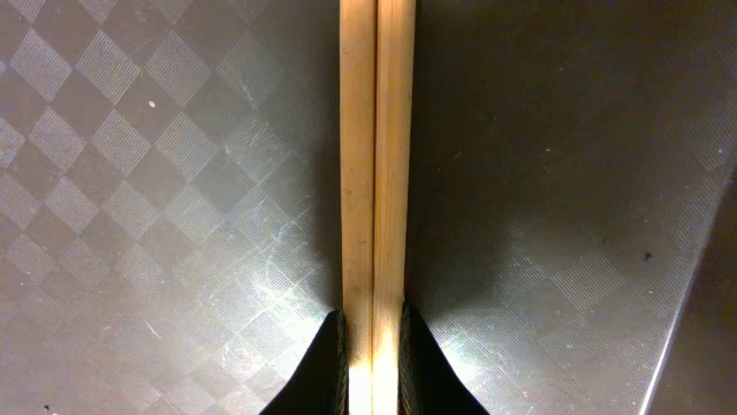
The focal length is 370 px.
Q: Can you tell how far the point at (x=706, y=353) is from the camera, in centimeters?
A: 8.7 cm.
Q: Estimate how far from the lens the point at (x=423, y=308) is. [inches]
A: 3.7 in.
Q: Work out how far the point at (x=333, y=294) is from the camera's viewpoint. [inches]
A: 3.8 in.
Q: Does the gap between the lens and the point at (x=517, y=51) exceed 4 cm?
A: Yes.
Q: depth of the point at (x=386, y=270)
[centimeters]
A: 8.7 cm.
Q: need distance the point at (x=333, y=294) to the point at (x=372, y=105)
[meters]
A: 0.048 m.
